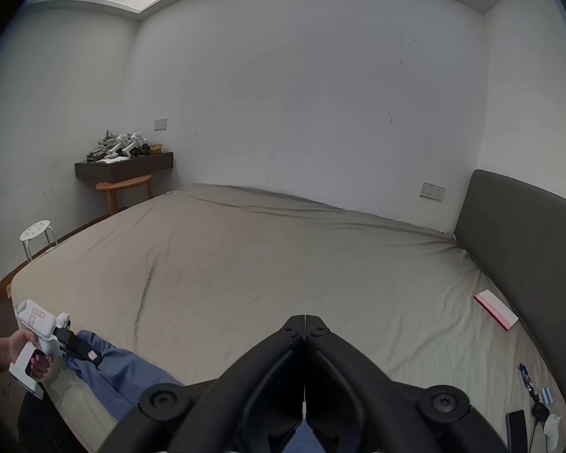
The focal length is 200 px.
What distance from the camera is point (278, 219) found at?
3.409 ft

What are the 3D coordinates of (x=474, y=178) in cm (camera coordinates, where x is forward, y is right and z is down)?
(87.6, 119.1, -31.9)

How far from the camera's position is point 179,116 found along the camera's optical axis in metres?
1.406

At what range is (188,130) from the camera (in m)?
1.432

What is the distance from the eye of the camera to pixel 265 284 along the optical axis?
58.5cm

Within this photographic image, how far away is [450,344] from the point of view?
361mm

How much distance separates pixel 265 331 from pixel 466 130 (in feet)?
5.080

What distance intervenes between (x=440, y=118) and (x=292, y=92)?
3.140ft

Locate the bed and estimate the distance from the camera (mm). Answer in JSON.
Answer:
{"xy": [260, 254], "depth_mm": 732}

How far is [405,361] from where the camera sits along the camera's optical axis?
34.2cm

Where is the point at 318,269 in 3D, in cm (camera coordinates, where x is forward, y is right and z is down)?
(67.4, 12.0, 14.7)

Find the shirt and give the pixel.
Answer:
(121, 369)

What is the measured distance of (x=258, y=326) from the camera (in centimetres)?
44.6

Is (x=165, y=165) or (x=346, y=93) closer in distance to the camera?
(x=346, y=93)

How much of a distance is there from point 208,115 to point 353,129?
1.046 m

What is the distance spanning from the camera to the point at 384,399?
0.041m

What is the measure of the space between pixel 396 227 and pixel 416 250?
0.273 m

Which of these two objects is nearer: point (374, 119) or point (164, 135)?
point (374, 119)

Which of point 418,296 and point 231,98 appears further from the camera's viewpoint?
point 231,98
